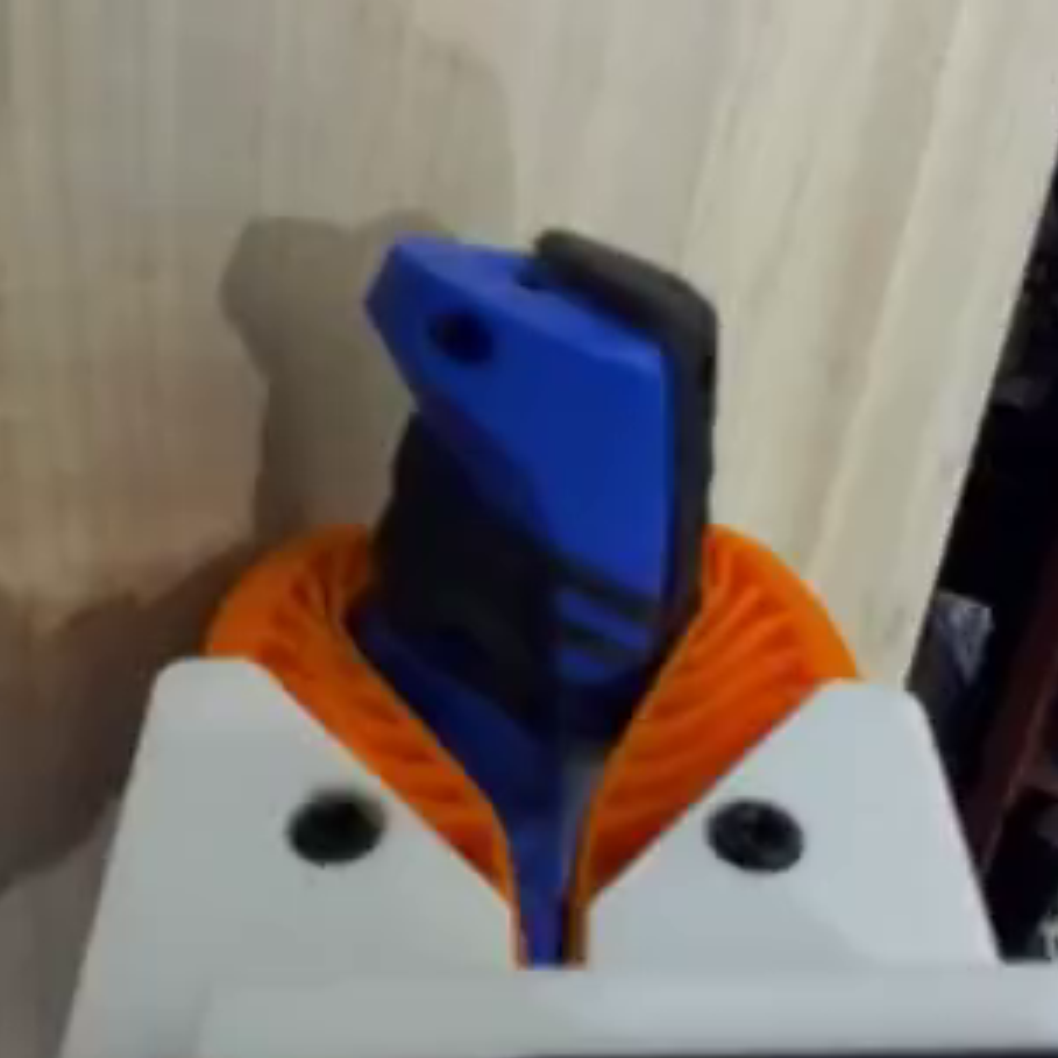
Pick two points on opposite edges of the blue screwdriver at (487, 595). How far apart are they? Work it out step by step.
True size ~ 4.3 cm
Opposite edges: (373, 589), (694, 606)
Size in the image = sqrt((694 - 373)**2 + (606 - 589)**2) = 321 px
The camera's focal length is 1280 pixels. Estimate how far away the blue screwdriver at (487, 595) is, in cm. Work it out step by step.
Distance from the camera = focal length * true size / size in the image = 1280 * 4.3 / 321 = 17.1 cm
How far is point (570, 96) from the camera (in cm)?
21.0
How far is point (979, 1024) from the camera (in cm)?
10.7
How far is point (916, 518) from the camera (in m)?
0.382
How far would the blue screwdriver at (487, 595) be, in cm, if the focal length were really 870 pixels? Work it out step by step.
Distance from the camera = focal length * true size / size in the image = 870 * 4.3 / 321 = 11.7 cm
